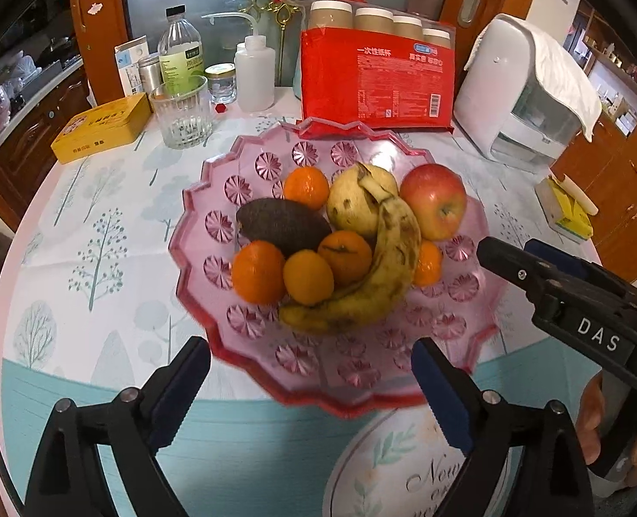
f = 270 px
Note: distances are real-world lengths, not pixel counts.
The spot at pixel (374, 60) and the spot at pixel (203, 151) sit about 261 mm from each other.
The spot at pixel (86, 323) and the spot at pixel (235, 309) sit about 175 mm from each other.
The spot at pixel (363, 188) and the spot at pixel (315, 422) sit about 194 mm from each other.
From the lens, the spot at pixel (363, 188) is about 217 mm away.
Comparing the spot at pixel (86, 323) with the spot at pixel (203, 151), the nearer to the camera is the spot at pixel (86, 323).
